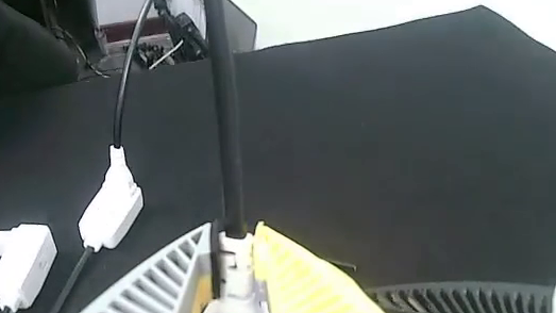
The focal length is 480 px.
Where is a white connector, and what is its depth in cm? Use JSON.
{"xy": [116, 206], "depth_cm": 35.5}
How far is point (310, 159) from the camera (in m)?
0.45
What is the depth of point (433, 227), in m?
0.40
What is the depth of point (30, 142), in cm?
42.5
